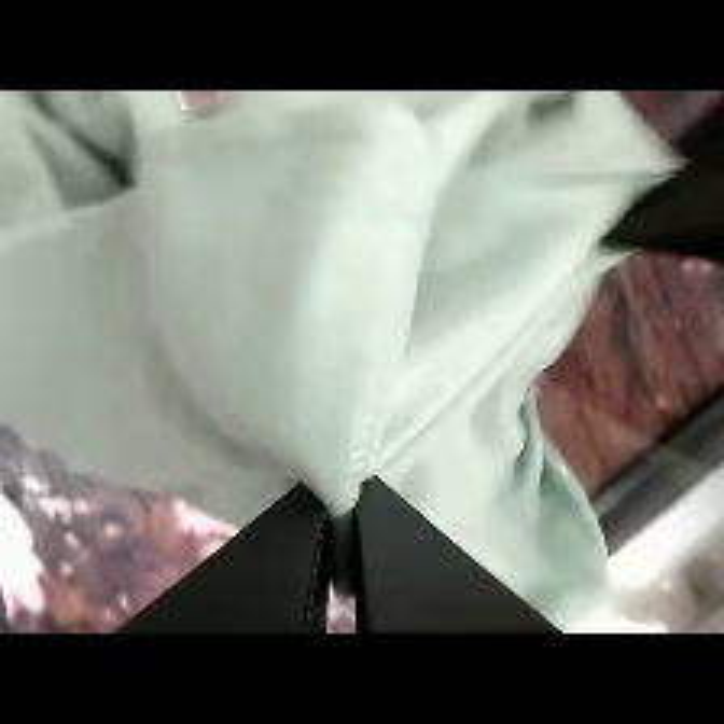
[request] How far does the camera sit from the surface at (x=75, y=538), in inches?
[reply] 12.7
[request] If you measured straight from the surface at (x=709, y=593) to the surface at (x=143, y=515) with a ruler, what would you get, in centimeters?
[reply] 36.1
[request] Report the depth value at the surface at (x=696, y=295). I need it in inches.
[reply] 17.2
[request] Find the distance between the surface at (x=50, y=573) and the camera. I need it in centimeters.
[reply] 32.2
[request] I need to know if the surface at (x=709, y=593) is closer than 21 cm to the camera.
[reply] no
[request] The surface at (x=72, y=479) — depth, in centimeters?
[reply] 31.5
